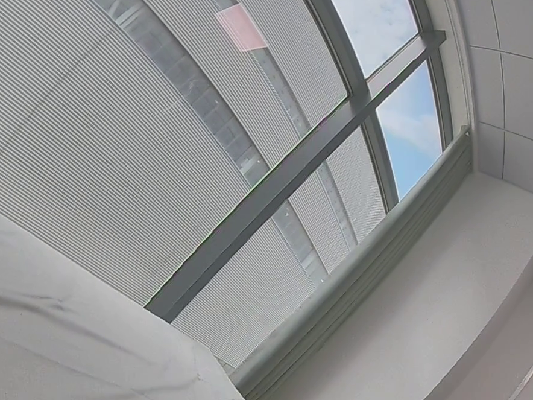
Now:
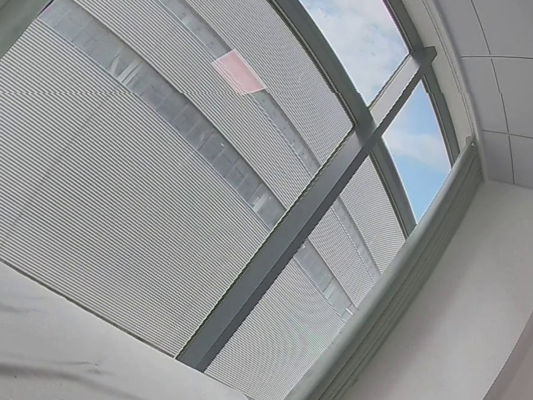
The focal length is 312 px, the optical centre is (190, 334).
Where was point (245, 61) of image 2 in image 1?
[250, 17]
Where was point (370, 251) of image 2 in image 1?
[350, 221]
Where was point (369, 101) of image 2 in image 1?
[368, 74]
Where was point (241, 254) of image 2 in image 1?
[218, 208]
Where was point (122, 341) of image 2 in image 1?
[90, 283]
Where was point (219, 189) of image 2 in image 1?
[203, 139]
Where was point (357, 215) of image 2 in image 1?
[342, 185]
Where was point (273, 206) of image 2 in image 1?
[260, 168]
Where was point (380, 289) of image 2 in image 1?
[354, 260]
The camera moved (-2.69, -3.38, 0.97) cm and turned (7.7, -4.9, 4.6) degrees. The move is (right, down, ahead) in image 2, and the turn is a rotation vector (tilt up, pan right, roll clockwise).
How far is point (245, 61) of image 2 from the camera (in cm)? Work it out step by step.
In image 1: (250, 17)
Lens distortion: too large to triangulate
Estimated depth: about 104.7 cm
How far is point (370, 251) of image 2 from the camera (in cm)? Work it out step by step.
In image 1: (350, 221)
Lens distortion: too large to triangulate
Estimated depth: about 173.6 cm
